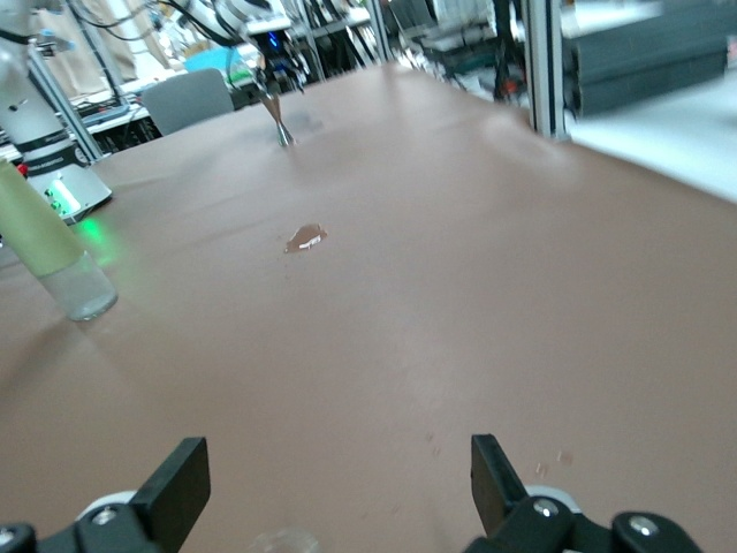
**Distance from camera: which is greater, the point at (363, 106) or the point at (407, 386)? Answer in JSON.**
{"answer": "point at (363, 106)"}

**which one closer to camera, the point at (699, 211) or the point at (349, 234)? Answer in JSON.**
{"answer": "point at (699, 211)"}

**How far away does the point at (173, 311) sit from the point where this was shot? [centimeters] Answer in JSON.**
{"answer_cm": 60.2}

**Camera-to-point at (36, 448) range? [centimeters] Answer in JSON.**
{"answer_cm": 44.8}

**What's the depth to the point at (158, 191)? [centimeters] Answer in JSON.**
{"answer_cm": 110.2}

